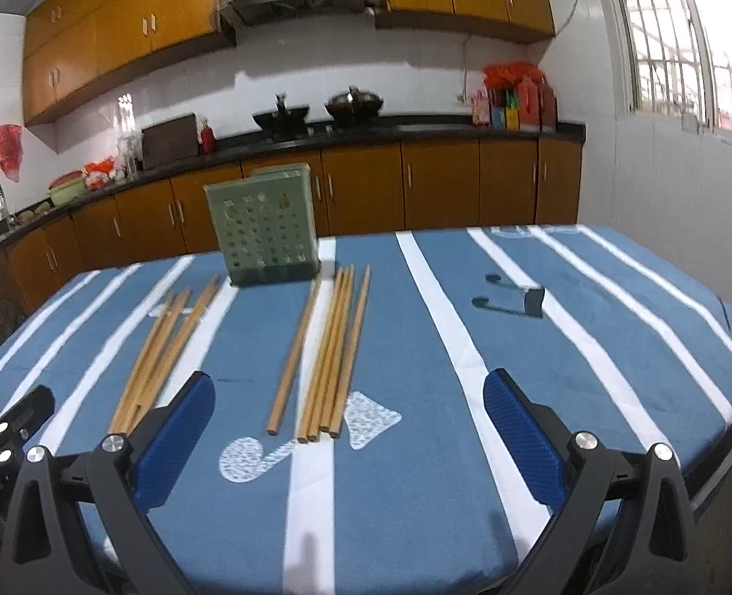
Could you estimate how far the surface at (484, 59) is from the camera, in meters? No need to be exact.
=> Approx. 1.68 meters
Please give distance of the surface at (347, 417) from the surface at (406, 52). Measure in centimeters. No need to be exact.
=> Approx. 218 centimeters
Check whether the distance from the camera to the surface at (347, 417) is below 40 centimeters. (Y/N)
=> Y
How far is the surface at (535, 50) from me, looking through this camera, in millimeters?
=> Approx. 1556 millimeters
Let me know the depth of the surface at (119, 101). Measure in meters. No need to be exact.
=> Approx. 1.44 meters
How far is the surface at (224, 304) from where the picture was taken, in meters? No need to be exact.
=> Approx. 0.39 meters
